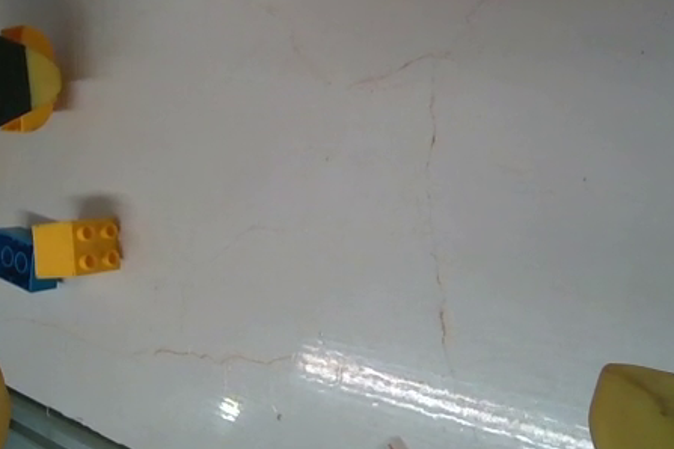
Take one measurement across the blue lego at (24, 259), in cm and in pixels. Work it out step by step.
Physical span ≈ 4.0 cm
Endpoints: (24, 228), (24, 290)
Span in pixels = 290 - 228 = 62 px
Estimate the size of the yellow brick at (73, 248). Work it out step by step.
Physical span ≈ 4.8 cm
Endpoints: (35, 252), (118, 244)
Span in pixels = √((118 - 35)² + (252 - 244)²) = 83 px
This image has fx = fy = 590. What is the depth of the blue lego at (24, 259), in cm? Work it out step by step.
Distance from the camera = focal length × physical span / span in pixels = 590 × 4.0 / 62 = 38.1 cm
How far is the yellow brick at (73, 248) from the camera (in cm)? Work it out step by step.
Distance from the camera = focal length × physical span / span in pixels = 590 × 4.8 / 83 = 34.1 cm
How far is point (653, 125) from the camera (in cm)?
20.2
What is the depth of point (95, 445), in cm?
37.1
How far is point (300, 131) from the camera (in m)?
0.282
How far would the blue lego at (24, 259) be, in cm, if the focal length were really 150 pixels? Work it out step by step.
Distance from the camera = focal length × physical span / span in pixels = 150 × 4.0 / 62 = 9.7 cm
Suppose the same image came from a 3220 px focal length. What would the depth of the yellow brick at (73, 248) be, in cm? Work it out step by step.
Distance from the camera = focal length × physical span / span in pixels = 3220 × 4.8 / 83 = 186.2 cm
